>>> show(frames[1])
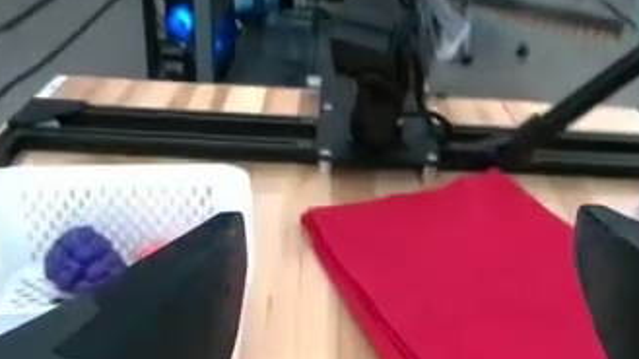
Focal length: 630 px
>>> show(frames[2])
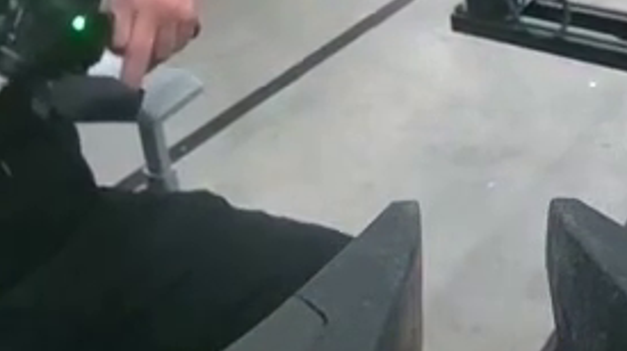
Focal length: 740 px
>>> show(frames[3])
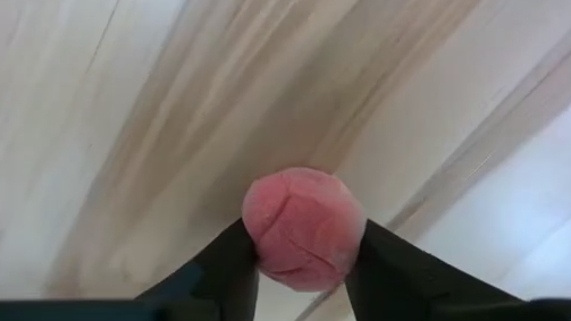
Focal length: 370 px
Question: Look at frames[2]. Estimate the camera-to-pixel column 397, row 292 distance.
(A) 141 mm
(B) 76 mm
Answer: (B)

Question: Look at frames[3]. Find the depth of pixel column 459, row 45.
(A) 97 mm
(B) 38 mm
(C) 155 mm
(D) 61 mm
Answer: (A)

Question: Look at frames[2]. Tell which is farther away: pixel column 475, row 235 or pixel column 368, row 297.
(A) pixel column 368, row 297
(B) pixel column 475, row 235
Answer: (B)

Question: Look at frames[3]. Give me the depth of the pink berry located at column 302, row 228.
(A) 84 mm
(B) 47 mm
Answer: (A)

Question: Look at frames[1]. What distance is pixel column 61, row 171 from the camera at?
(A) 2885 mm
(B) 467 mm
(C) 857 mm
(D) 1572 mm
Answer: (B)

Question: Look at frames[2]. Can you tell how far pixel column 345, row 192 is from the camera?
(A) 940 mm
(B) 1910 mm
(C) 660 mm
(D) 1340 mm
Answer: (B)

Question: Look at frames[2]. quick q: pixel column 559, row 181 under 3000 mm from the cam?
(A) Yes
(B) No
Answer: (A)

